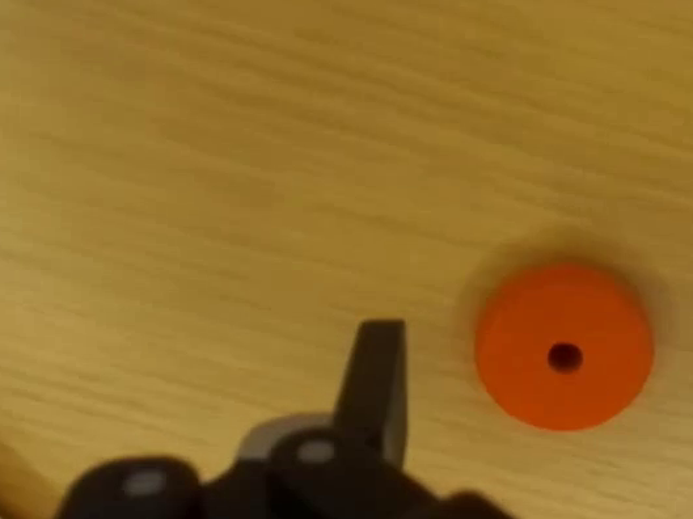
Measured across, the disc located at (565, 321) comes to 3.8 centimeters.
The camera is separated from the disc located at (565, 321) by 19.8 centimeters.
